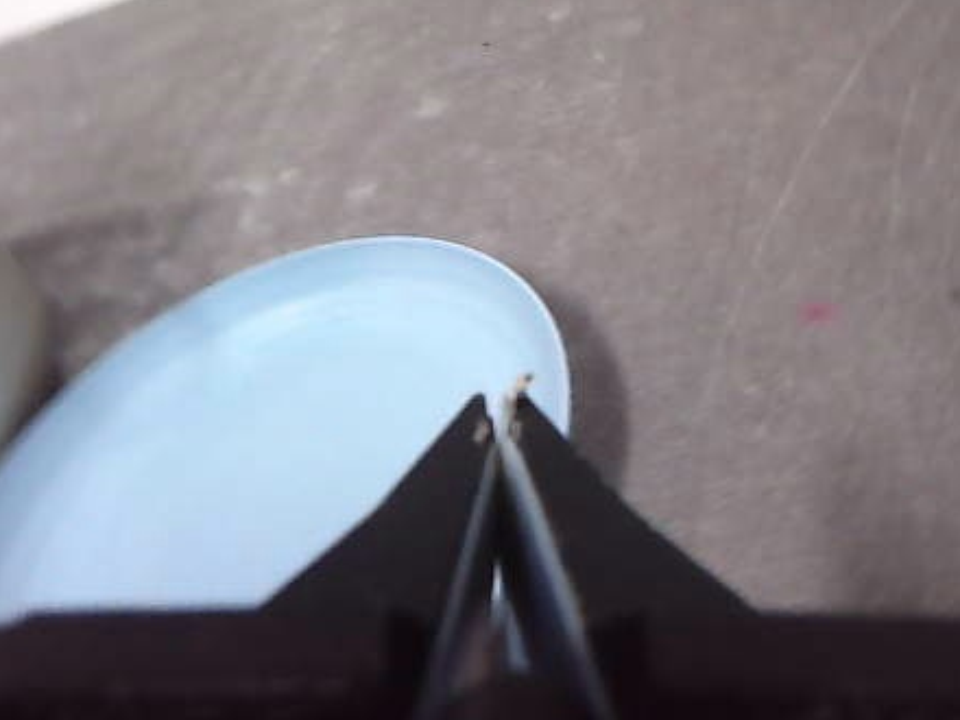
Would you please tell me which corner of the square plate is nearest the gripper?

The plate is rounded, not square.

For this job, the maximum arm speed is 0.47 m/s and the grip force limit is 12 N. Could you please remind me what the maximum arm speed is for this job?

The maximum arm speed is 0.47 m/s.

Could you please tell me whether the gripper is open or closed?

Closed, or very nearly so.

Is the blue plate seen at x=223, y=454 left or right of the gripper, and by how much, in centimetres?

8.9 left

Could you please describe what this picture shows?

Two dark gripper fingers with their tips close together are in front of a light blue plate on a greyish-brown, marked surface.

